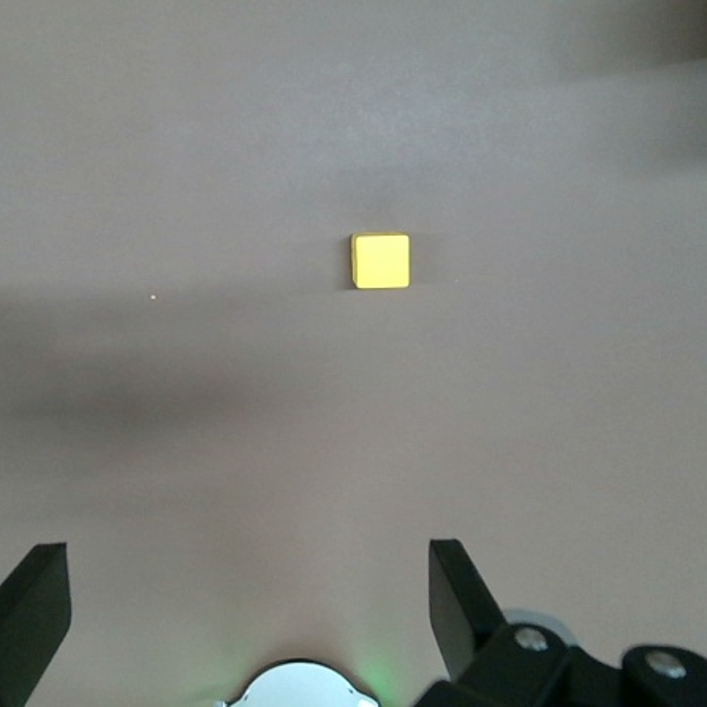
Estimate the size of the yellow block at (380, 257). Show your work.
Physical size ≈ 5.2 cm
Edges: (380, 233), (380, 288)
Apparent size = 288 - 233 = 55 px
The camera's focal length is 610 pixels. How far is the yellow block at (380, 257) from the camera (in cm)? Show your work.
Distance = focal length × physical size / apparent size = 610 × 5.2 / 55 = 57.7 cm
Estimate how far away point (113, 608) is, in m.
0.71
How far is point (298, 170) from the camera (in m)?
0.60
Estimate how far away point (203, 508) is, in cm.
68.3
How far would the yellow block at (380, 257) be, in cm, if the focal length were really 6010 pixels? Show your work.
Distance = focal length × physical size / apparent size = 6010 × 5.2 / 55 = 568.2 cm
